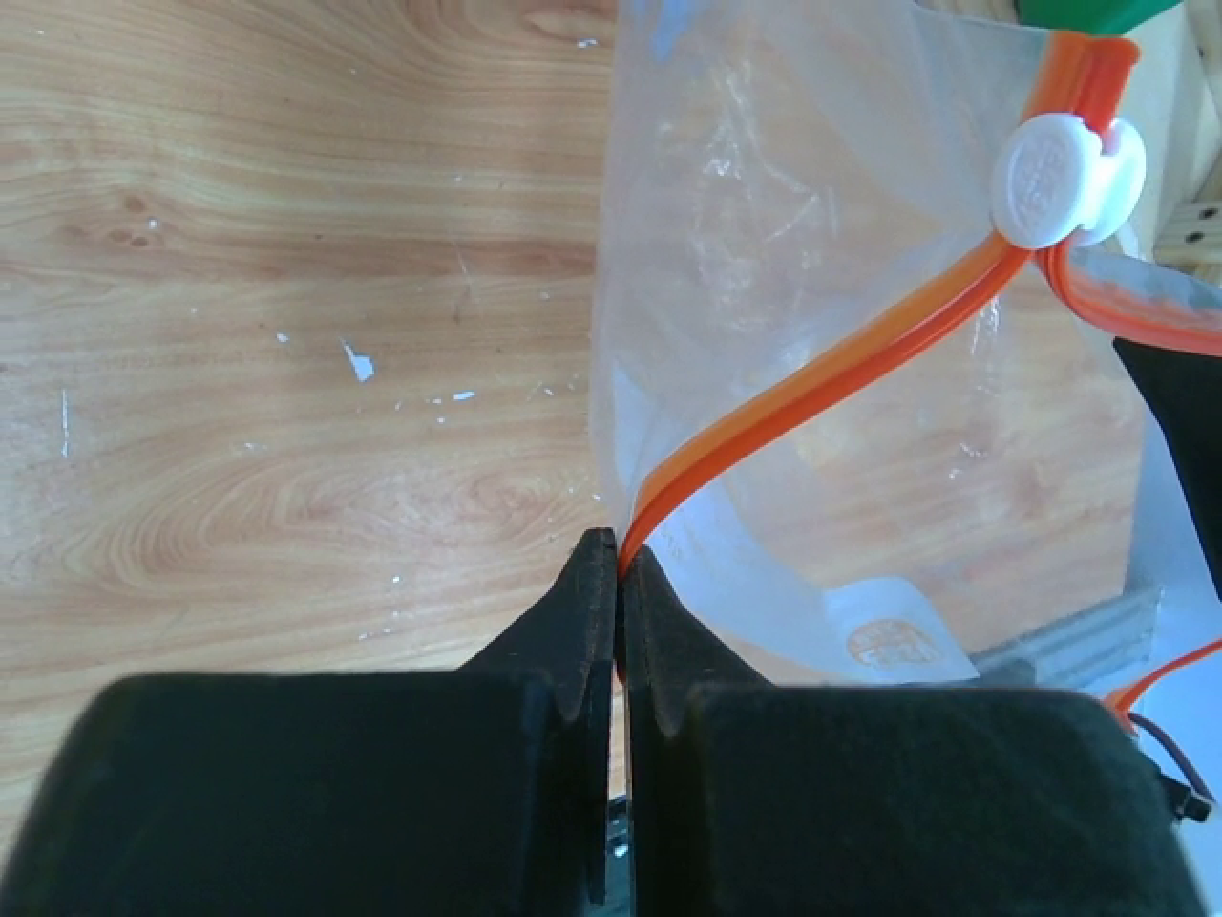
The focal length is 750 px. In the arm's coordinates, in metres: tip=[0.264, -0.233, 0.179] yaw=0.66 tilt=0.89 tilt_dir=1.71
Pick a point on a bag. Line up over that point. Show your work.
Bag: pixel (808, 195)
Where the gripper would land: (397, 460)
Gap right in the picture ≈ 0.204 m
Gap up in the picture ≈ 0.125 m
Picture right, in the arm's axes = (cos(yaw), sin(yaw)) = (cos(0.66), sin(0.66)) = (0.790, 0.613)
Picture up, in the arm's axes = (-sin(yaw), cos(yaw)) = (-0.613, 0.790)
Move = gap right × picture right + gap up × picture up = 0.204 × (0.790, 0.613) + 0.125 × (-0.613, 0.790) = (0.085, 0.224) m
New position = tip + move = (0.264, -0.233) + (0.085, 0.224) = (0.349, -0.009) m
Distance to move = √(0.085² + 0.224²) = 0.240 m
Lined up already (within 0.02 m)? 0.240 ≥ 0.02, so no
